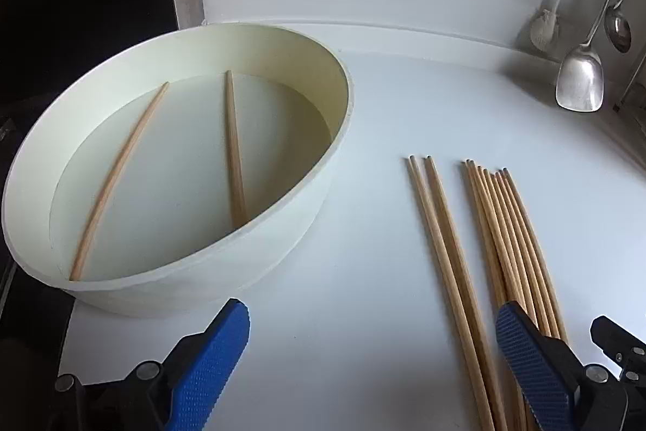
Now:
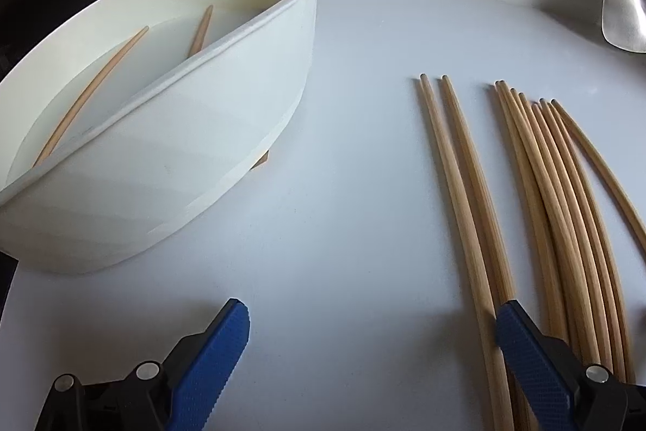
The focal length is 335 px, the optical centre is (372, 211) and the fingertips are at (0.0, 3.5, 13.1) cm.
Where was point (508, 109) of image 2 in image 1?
[474, 183]
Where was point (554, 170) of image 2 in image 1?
[505, 230]
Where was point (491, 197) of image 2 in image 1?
[464, 256]
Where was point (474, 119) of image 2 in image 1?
[451, 193]
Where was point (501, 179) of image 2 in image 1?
[469, 241]
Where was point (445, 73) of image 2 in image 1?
[429, 154]
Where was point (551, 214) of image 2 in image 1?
[504, 268]
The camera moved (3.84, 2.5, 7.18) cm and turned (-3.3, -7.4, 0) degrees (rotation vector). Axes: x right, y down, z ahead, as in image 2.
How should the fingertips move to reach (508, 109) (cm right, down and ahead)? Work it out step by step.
In image 1: (474, 183)
Lens distortion: too large to triangulate
Depth ≈ 19.0 cm
Right of the camera ≈ 8.5 cm
Down from the camera ≈ -6.4 cm
Offset = (right, down, depth) − fingertips = (8.5, -6.4, 19.0) − (0.0, 3.5, 13.1) = (8.5, -9.9, 5.9) cm
Between the fingers? no
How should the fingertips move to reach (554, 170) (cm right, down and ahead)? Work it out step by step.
In image 1: (505, 230)
Lens distortion: too large to triangulate
Depth ≈ 16.0 cm
Right of the camera ≈ 9.8 cm
Down from the camera ≈ -2.2 cm
Offset = (right, down, depth) − fingertips = (9.8, -2.2, 16.0) − (0.0, 3.5, 13.1) = (9.8, -5.7, 2.9) cm
Between the fingers? no
